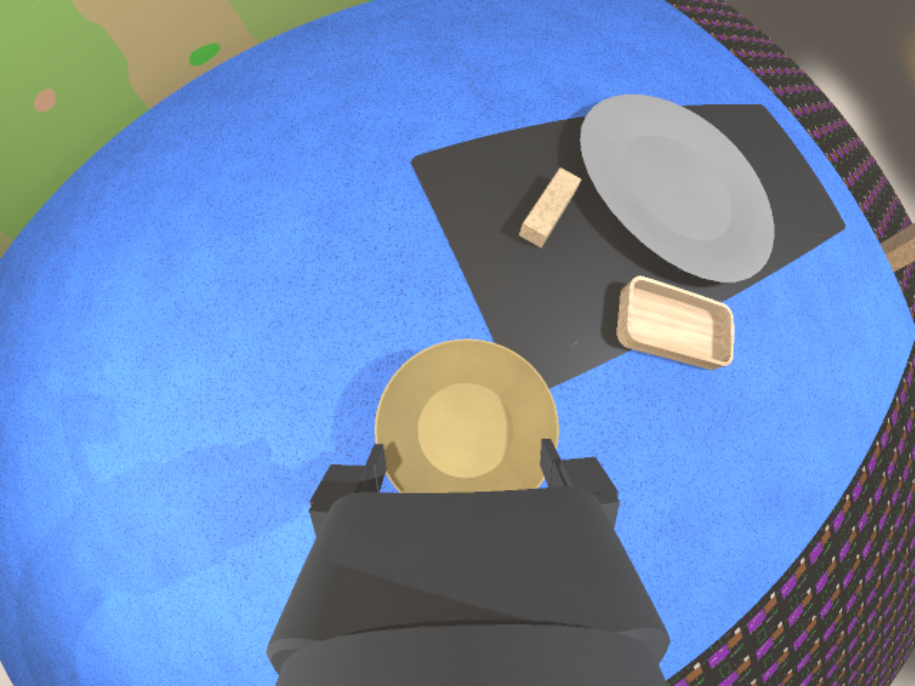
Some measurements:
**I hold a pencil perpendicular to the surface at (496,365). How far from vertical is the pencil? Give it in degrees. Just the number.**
55

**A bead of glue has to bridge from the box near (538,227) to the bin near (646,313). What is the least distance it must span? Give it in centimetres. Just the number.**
7.2

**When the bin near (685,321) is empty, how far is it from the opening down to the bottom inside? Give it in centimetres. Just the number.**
1.5

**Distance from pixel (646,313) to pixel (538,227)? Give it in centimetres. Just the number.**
10.8

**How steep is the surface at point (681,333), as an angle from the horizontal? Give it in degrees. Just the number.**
0

